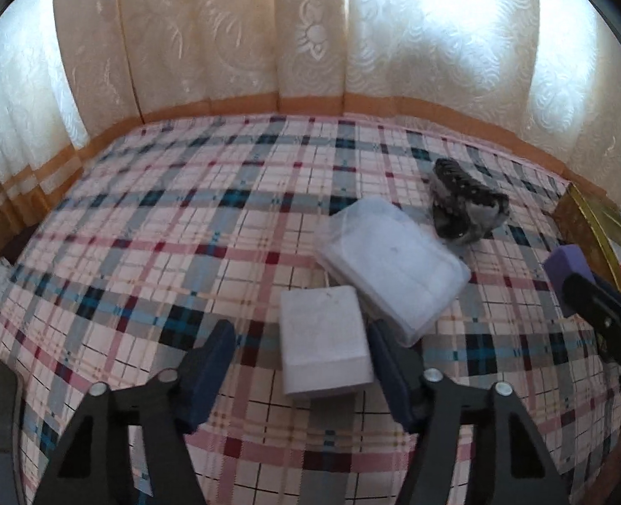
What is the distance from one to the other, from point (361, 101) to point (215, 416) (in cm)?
34.9

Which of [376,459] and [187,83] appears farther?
[187,83]

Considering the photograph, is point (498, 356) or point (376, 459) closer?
point (376, 459)

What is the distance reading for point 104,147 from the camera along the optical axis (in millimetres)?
312

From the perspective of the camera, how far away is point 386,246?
5.14 inches

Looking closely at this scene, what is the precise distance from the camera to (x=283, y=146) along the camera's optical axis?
248 mm

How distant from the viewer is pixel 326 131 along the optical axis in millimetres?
273

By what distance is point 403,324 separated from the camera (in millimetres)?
106

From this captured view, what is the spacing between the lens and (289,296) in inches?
4.56

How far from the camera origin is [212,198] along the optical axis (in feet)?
0.628

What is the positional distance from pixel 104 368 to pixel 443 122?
0.451 metres

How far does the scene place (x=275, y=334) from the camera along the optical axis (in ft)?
0.406

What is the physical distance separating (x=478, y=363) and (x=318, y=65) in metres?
0.332

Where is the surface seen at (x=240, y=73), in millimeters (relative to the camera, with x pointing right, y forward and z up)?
(-89, 269, 236)

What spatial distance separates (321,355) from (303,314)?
0.79 inches

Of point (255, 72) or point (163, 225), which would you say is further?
point (255, 72)

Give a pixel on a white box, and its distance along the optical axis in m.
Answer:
(322, 343), 0.101 m

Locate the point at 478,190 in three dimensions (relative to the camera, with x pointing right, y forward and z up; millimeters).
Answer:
(107, 136, 40)
